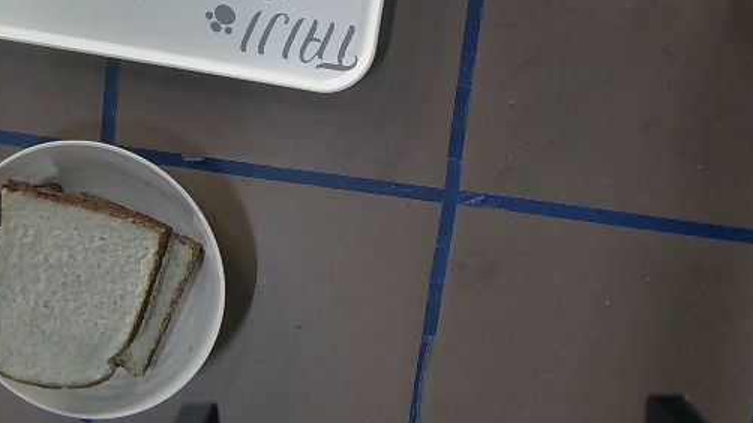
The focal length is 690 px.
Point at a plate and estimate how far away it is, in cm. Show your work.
Position in the image: (92, 167)
Opposite edges: (86, 141), (86, 417)
Span in pixels = 417 - 141 = 276 px
Real span ≈ 20.0 cm
Distance from the camera = focal length · real span / span in pixels = 690 · 20.0 / 276 = 50.0 cm
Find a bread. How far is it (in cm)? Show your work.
Position in the image: (75, 257)
Opposite edges: (42, 386), (90, 196)
Span in pixels = √((90 - 42)² + (386 - 196)²) = 196 px
Real span ≈ 14.1 cm
Distance from the camera = focal length · real span / span in pixels = 690 · 14.1 / 196 = 49.6 cm
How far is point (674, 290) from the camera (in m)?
0.477
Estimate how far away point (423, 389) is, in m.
0.499
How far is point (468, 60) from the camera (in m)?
0.467
